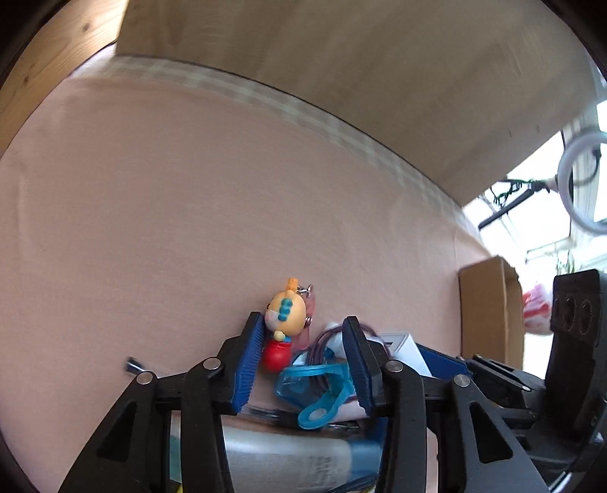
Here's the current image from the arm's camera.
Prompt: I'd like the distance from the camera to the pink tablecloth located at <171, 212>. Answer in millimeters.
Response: That's 117 mm.

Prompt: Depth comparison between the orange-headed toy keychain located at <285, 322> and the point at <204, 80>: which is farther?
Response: The point at <204, 80> is the more distant one.

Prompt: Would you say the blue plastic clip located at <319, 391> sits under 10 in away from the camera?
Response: yep

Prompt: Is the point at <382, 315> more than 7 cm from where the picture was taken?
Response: yep

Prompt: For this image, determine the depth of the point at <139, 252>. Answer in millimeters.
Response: Depth: 102 mm.

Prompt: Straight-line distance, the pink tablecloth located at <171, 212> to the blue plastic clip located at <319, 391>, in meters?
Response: 0.129 m or so.

